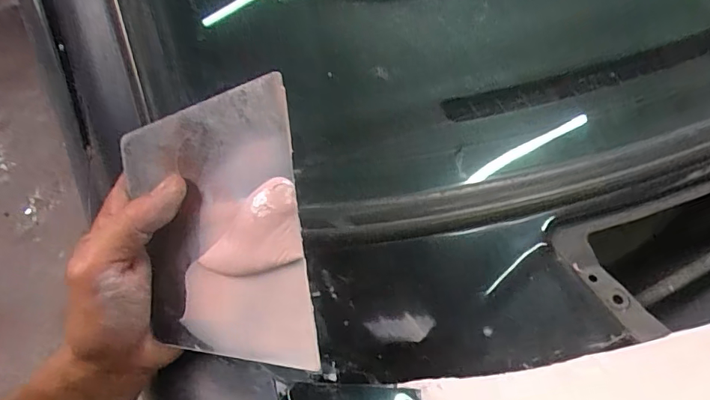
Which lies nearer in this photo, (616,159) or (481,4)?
(616,159)

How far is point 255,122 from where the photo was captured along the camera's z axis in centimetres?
23.7

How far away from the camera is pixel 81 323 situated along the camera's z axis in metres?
0.235

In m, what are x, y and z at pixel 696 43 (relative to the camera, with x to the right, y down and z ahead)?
(0.300, -0.138, 0.422)

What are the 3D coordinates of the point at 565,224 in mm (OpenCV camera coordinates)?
(144, 17, 330)

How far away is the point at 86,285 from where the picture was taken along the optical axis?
22.8 cm

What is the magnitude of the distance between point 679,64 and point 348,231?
326mm

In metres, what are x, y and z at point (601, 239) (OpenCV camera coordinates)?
(0.263, 0.042, 0.513)

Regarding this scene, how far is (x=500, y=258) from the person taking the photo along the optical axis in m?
0.315

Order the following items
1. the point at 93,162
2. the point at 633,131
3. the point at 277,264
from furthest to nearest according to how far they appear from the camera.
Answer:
the point at 93,162 > the point at 633,131 > the point at 277,264

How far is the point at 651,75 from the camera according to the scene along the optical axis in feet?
1.328

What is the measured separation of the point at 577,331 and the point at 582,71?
217mm

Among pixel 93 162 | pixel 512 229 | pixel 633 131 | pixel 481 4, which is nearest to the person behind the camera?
pixel 512 229

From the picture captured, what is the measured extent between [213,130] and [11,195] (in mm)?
2199

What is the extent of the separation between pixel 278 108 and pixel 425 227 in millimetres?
135

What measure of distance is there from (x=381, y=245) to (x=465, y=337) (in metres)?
0.080

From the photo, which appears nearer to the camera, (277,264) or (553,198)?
(277,264)

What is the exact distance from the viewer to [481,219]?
12.52 inches

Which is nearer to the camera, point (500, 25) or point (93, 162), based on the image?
point (93, 162)

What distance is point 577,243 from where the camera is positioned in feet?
1.099

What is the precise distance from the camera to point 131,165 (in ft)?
0.842

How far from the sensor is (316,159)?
32.3 cm

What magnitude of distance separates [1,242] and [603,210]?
82.23 inches
